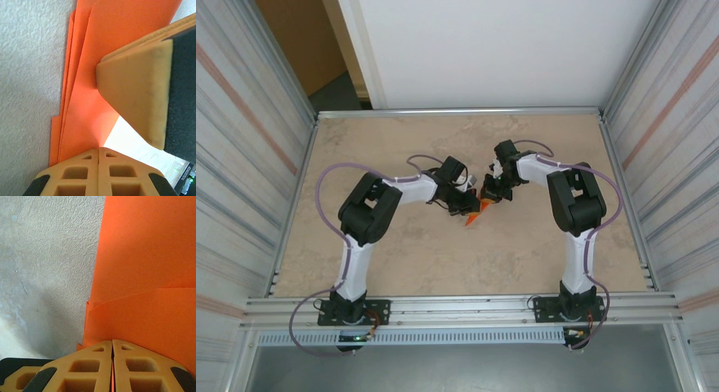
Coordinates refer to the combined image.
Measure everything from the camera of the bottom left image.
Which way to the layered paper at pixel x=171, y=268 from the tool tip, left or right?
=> right
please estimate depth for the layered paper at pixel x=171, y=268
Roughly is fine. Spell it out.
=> fifty-nine millimetres
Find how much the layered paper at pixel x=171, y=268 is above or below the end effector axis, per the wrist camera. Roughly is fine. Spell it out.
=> fifty-one millimetres up
